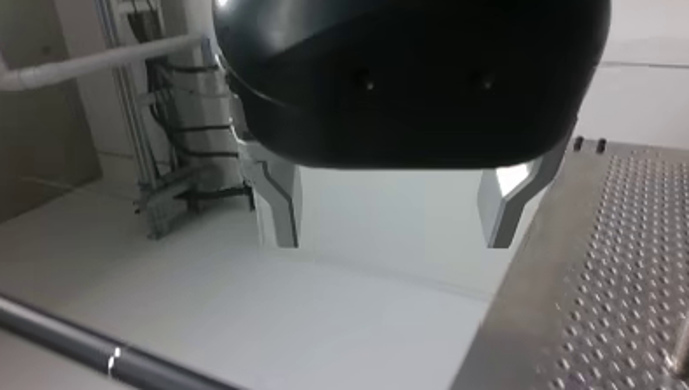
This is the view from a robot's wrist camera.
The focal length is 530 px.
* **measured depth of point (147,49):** 168.2 cm
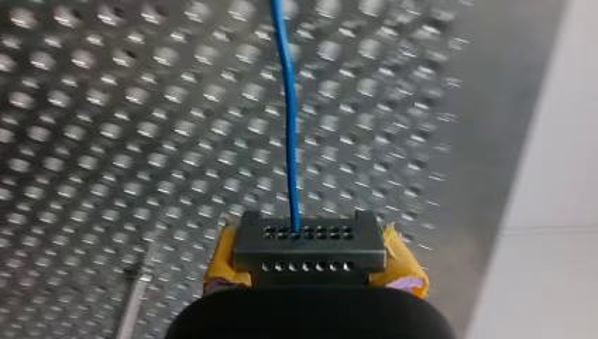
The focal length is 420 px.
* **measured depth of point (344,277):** 11.7 cm
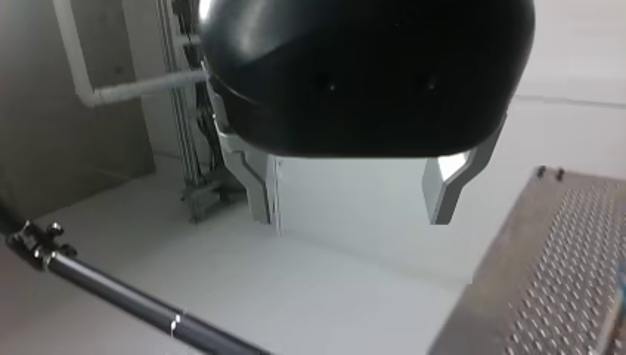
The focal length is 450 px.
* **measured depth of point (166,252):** 184.9 cm
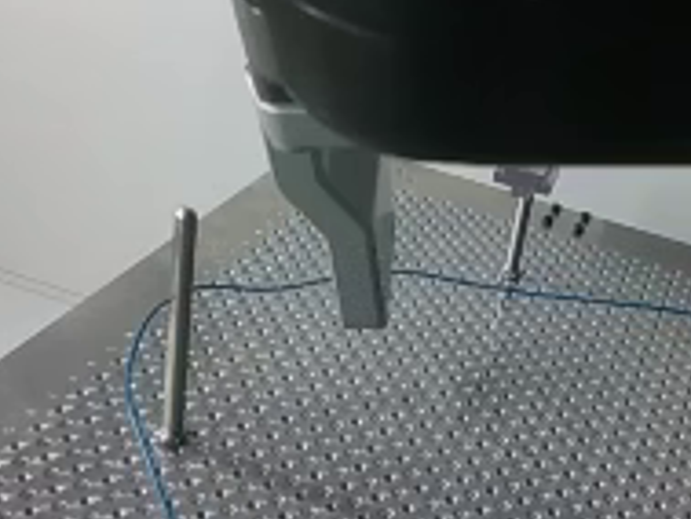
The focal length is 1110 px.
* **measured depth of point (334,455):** 69.6 cm
